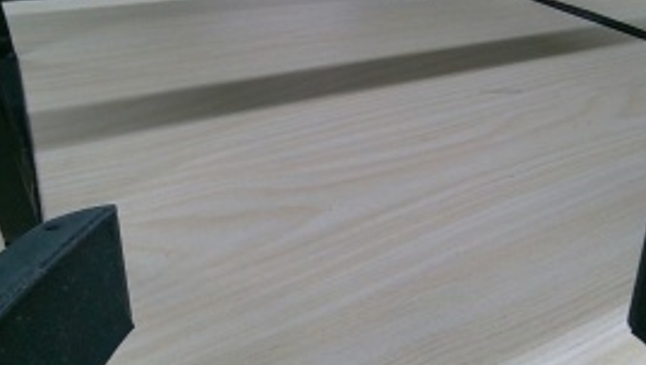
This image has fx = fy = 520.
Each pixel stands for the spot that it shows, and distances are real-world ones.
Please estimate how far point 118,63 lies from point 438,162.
21.4cm
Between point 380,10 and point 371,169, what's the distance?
25.9cm
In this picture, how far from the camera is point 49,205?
21.1cm
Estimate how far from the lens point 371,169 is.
24.2cm
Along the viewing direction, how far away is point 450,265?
19.0cm
